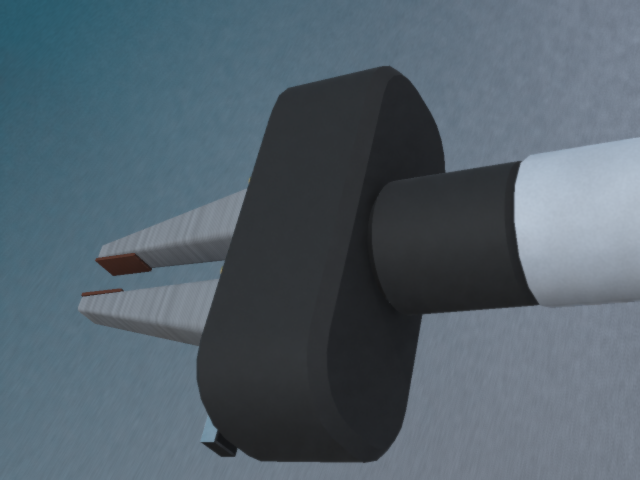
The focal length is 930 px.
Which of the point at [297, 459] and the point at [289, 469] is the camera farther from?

The point at [289, 469]

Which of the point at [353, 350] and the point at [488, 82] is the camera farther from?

The point at [488, 82]

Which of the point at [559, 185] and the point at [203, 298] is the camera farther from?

The point at [203, 298]

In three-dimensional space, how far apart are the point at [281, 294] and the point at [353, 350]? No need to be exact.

1in

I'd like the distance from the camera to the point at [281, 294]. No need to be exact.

10in

